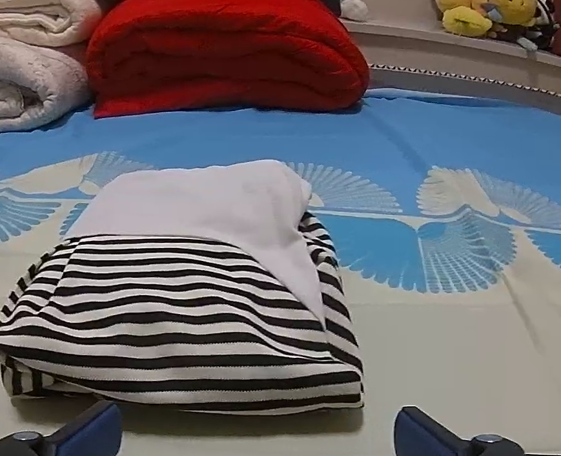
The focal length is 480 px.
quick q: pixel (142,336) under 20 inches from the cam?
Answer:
yes
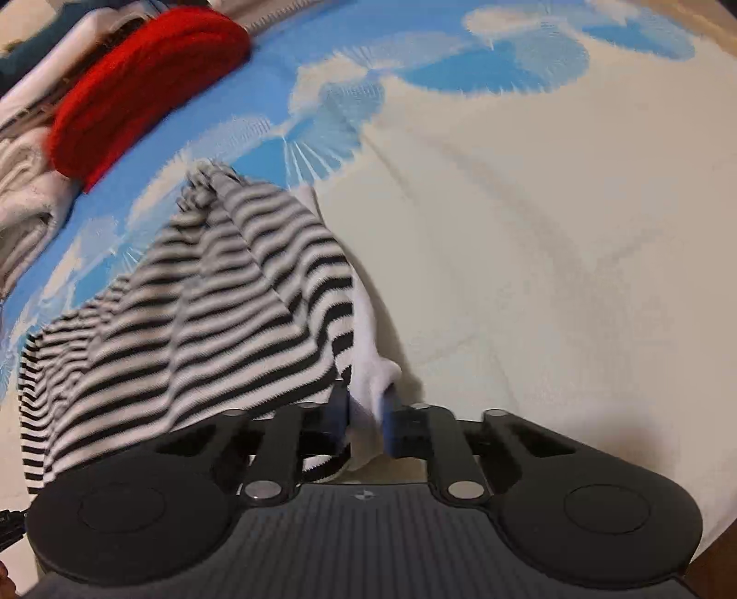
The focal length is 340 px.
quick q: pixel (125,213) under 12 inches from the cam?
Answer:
no
